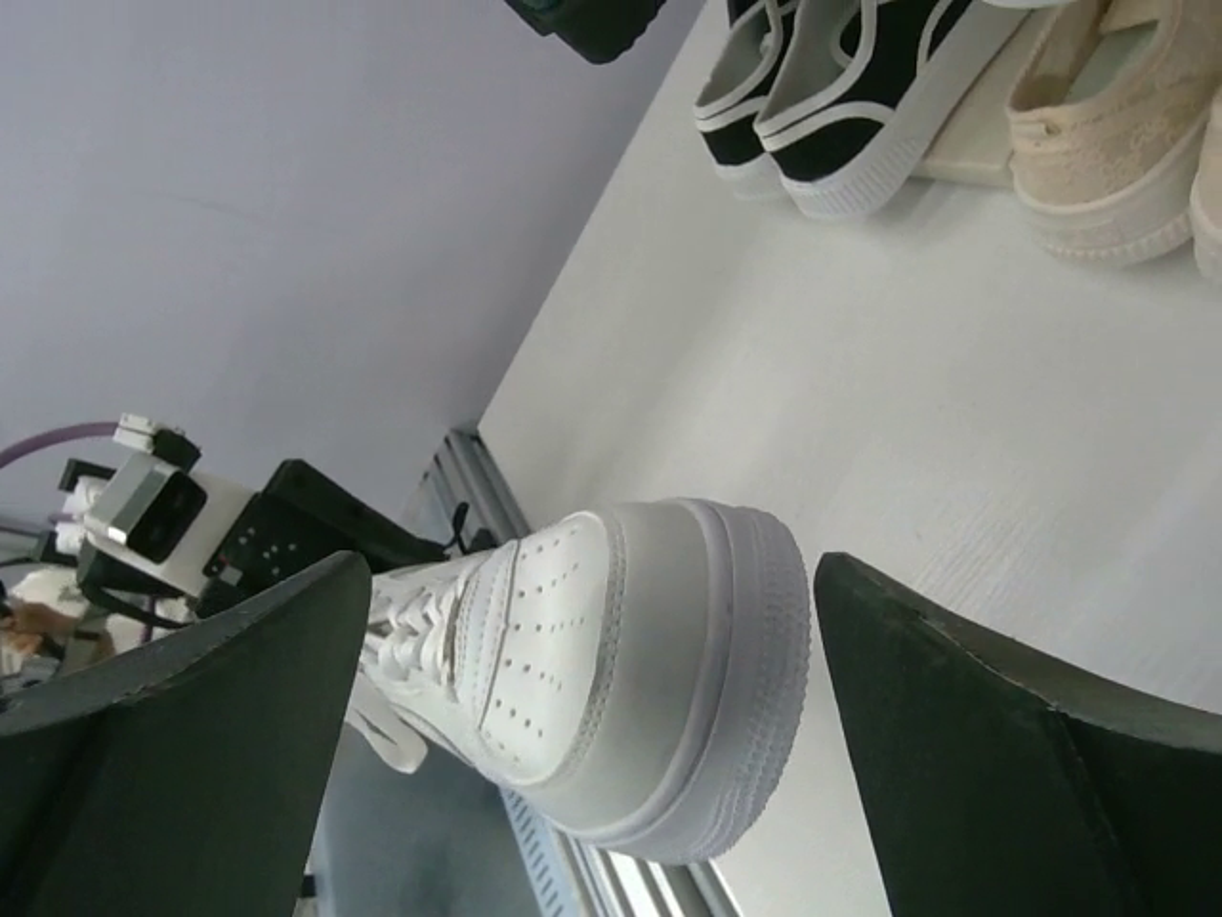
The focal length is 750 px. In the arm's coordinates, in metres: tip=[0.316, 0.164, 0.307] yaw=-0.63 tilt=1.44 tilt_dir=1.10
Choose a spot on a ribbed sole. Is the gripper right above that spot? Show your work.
Ribbed sole: pixel (690, 826)
Going straight down, the gripper lands at: (656, 586)
Gap right in the image ≈ -0.015 m (measured parallel to the ground, though from here the point appears right of the landing spot)
Gap up in the image ≈ -0.046 m
Image right, in the arm's axes = (cos(yaw), sin(yaw)) = (cos(-0.63), sin(-0.63)) = (0.808, -0.589)
Image up, in the arm's axes = (-sin(yaw), cos(yaw)) = (0.589, 0.808)
Move = gap right × image right + gap up × image up = -0.015 × (0.808, -0.589) + (-0.046) × (0.589, 0.808) = (-0.039, -0.028) m
Target = tip + move = (0.316, 0.164) + (-0.039, -0.028) = (0.277, 0.136) m
Distance to move = √((-0.039)² + (-0.028)²) = 0.048 m
Lined up (within 0.02 m)? 0.048 ≥ 0.02, so no
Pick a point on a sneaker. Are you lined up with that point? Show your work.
Sneaker: pixel (608, 663)
Going straight down, the gripper lands at: (656, 586)
Gap right in the image ≈ -0.013 m
Gap up in the image ≈ -0.014 m
Image right, in the arm's axes = (cos(yaw), sin(yaw)) = (cos(-0.63), sin(-0.63)) = (0.808, -0.589)
Image up, in the arm's axes = (-sin(yaw), cos(yaw)) = (0.589, 0.808)
Move = gap right × image right + gap up × image up = -0.013 × (0.808, -0.589) + (-0.014) × (0.589, 0.808) = (-0.019, -0.004) m
Target = tip + move = (0.316, 0.164) + (-0.019, -0.004) = (0.297, 0.160) m
Distance to move = √((-0.019)² + (-0.004)²) = 0.019 m
Lined up (within 0.02 m)? 0.019 < 0.02, so yes
